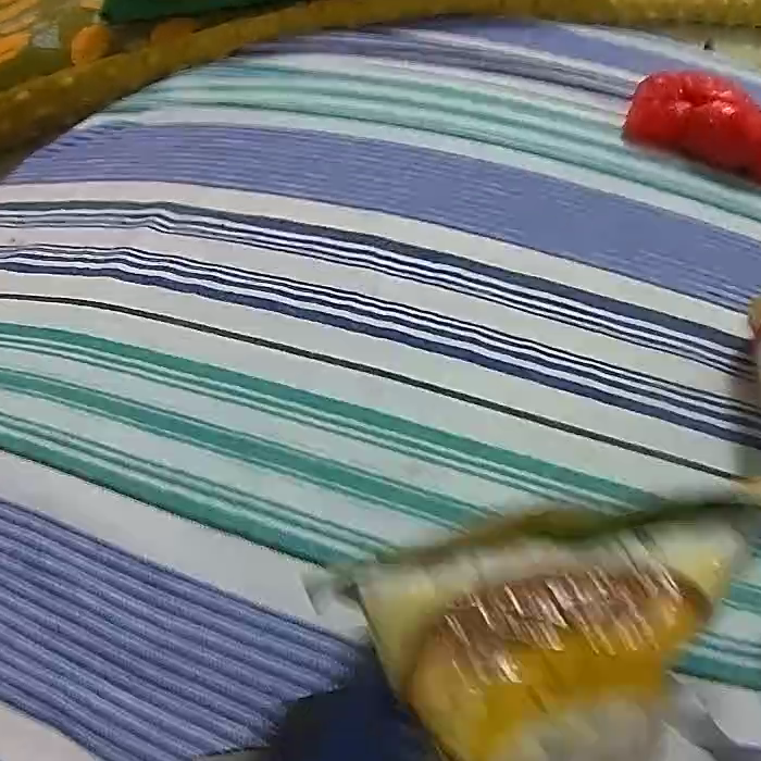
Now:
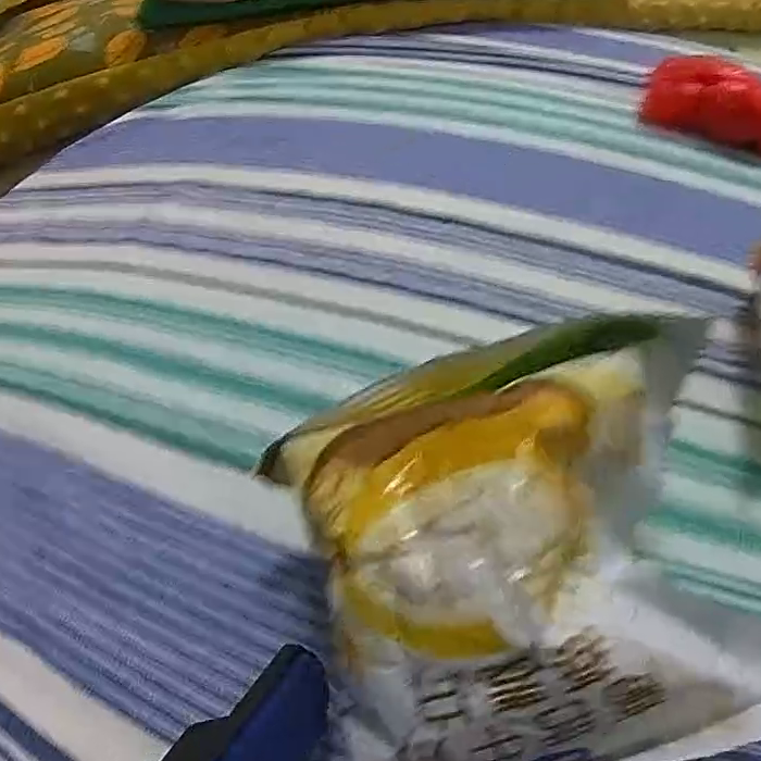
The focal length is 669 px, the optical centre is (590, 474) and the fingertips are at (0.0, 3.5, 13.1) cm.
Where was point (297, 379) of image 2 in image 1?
[303, 442]
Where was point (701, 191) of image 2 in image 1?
[689, 221]
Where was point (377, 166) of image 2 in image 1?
[363, 190]
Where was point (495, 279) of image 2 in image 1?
[496, 328]
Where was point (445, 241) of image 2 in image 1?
[441, 281]
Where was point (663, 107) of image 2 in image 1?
[650, 124]
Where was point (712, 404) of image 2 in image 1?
[713, 464]
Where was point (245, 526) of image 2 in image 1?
[262, 602]
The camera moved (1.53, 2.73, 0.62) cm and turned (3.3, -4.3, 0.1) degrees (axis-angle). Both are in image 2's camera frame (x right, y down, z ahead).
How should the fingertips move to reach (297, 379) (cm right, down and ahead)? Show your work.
Match in image 1: (303, 442)
Lens distortion: noticeable, but triangulation still works here
Without the rotation = (303, 442) rotated by (-3.3, 4.3, -0.1) degrees = (361, 481)
Shift in y = 481 - 379 = 102 px
Pixels from centre = 481 - 474 = 7 px
Depth = (focal length · move down - pixels from centre · move ahead) / shift = (669 · 2.73 - 7 · 0.62) / 102 = (1826.37 - 4.34) / 102 = 1822.03 / 102 = 17.9 cm
Right of the camera ≈ -8.5 cm
Down from the camera ≈ -2.7 cm
Offset = (right, down, depth) - fingertips = (-8.5, -2.7, 17.9) - (0.0, 3.5, 13.1) = (-8.5, -6.2, 4.8) cm
Between the fingers? no
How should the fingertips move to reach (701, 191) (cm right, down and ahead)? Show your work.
Match in image 1: (689, 221)
Lens distortion: too large to triangulate
Estimated depth ≈ 25.8 cm
Right of the camera ≈ 4.6 cm
Down from the camera ≈ -11.7 cm
Offset = (right, down, depth) - fingertips = (4.6, -11.7, 25.8) - (0.0, 3.5, 13.1) = (4.6, -15.2, 12.7) cm
Between the fingers? no
